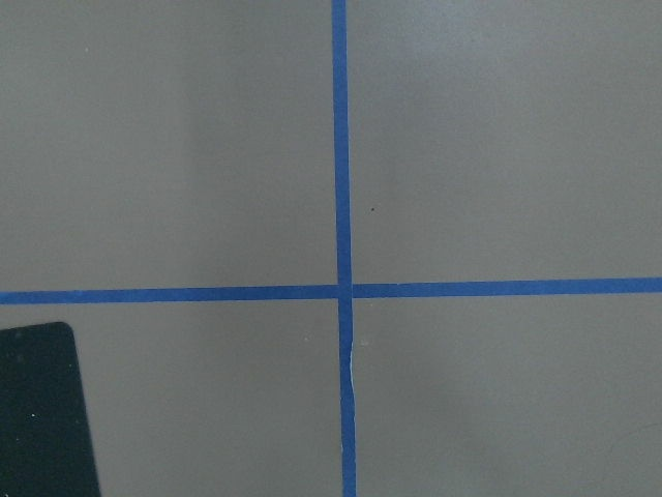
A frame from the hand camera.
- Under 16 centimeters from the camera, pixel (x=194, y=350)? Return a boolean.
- False
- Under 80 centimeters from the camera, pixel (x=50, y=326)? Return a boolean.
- True
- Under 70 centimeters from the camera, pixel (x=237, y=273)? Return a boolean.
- True
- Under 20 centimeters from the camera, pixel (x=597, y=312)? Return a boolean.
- False
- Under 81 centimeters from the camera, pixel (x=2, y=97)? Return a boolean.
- True
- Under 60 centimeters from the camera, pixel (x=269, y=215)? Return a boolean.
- True
